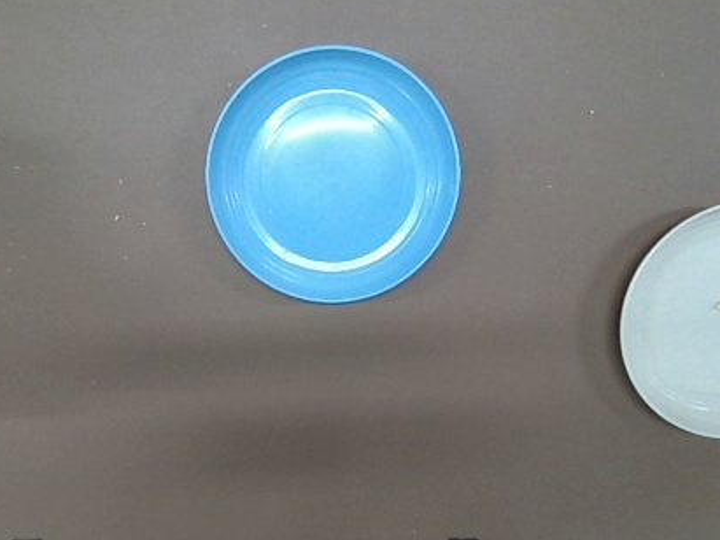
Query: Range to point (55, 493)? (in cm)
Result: 57.1 centimeters from the camera.
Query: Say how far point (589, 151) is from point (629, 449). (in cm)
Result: Roughly 25.8 centimeters.
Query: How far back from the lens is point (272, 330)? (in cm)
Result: Roughly 56.9 centimeters.
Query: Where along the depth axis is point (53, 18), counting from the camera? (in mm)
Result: I'd estimate 522 millimeters.
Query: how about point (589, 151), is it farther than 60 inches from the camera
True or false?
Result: false
